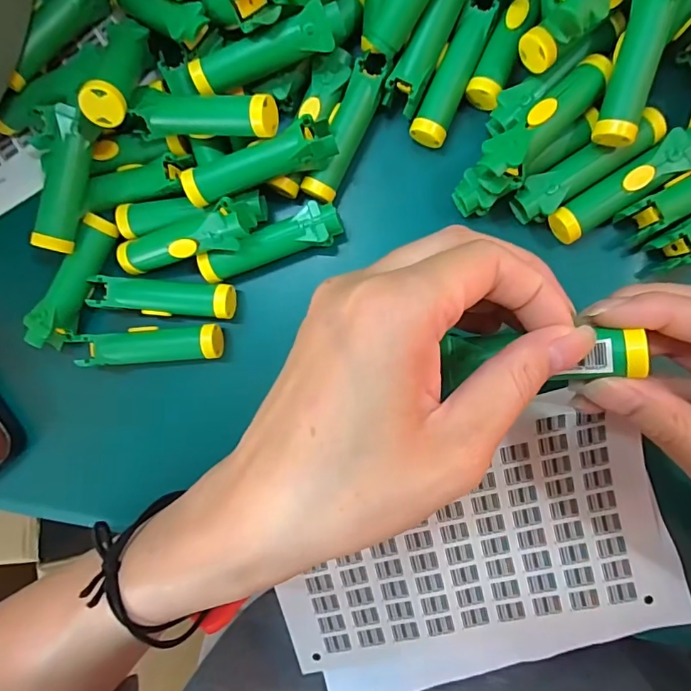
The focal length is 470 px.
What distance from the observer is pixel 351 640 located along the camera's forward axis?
0.896 ft

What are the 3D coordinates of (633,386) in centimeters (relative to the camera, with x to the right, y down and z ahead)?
(10.1, 1.5, 16.2)

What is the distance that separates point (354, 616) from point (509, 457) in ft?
0.422

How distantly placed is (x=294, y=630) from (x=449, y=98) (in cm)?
31.0

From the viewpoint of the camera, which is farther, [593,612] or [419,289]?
[593,612]

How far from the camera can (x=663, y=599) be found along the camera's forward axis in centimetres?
24.9

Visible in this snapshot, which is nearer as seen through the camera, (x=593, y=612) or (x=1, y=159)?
(x=593, y=612)

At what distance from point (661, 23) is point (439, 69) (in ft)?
0.335

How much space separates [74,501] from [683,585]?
0.397m

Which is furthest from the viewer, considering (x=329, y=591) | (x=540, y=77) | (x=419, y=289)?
(x=329, y=591)

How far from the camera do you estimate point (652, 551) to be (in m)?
0.249

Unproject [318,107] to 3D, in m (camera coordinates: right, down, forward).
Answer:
(-0.014, -0.128, 0.254)

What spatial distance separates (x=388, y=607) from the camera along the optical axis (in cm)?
26.8

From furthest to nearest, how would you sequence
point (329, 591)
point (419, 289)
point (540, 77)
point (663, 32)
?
point (329, 591), point (540, 77), point (663, 32), point (419, 289)

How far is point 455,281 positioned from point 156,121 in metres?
0.202

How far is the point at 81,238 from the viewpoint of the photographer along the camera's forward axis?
0.269 meters

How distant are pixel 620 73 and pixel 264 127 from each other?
17.3cm

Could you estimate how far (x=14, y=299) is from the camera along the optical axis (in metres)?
0.319

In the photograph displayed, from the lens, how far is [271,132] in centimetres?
24.0

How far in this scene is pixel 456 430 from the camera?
13.5cm

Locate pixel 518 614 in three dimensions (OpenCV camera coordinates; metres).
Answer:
(0.097, 0.150, 0.261)

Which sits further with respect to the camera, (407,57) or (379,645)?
(379,645)

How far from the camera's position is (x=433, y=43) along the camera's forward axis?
0.244m
